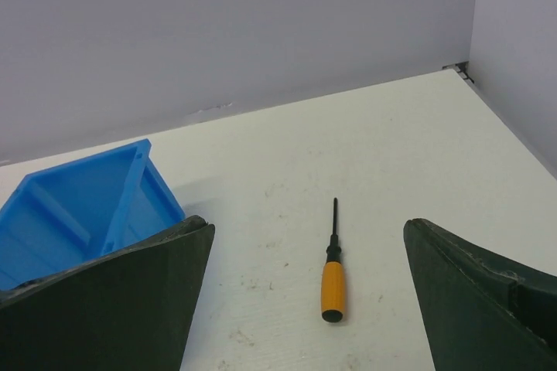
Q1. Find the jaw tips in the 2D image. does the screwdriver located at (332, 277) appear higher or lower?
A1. lower

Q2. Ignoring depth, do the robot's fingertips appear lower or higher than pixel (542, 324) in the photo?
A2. higher

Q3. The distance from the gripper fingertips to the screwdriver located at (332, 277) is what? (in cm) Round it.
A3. roughly 17 cm

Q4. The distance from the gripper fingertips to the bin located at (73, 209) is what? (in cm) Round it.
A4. roughly 39 cm

